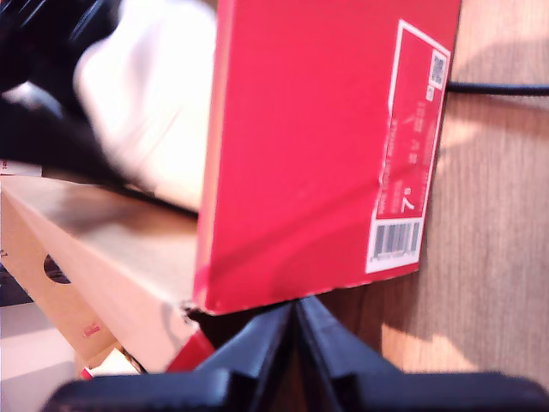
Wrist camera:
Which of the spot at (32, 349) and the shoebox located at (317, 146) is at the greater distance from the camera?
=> spot at (32, 349)
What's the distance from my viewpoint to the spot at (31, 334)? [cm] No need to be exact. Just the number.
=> 52
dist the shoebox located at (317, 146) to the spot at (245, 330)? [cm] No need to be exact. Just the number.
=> 5
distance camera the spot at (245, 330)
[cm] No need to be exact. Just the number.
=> 10
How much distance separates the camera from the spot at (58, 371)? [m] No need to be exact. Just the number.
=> 0.56
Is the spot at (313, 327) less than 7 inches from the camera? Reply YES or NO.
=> YES.
